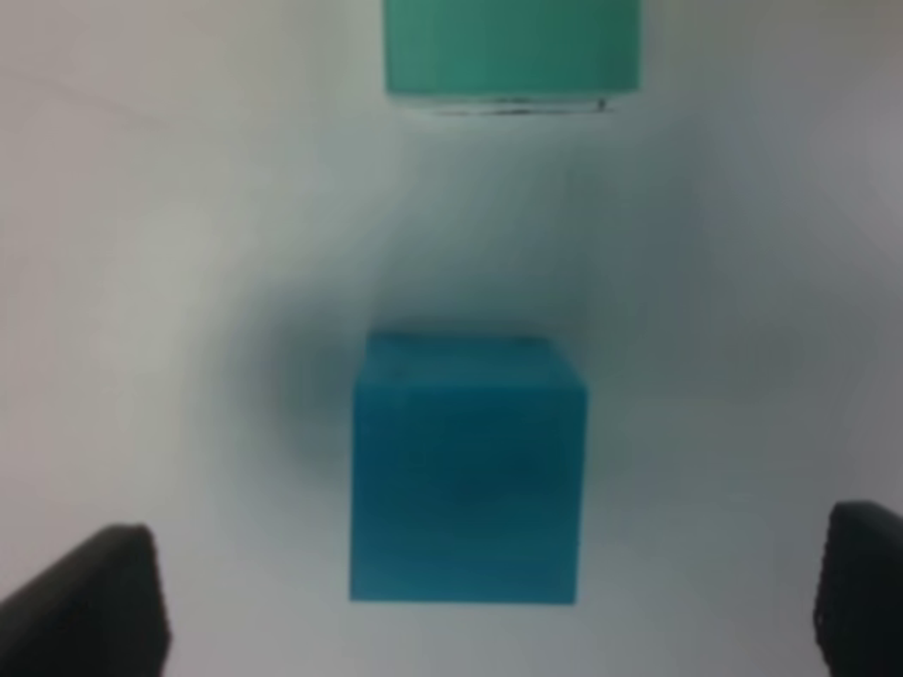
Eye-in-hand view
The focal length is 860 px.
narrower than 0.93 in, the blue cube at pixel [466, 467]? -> no
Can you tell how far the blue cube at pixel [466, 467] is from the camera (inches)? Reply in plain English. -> The camera is separated from the blue cube at pixel [466, 467] by 5.6 in.
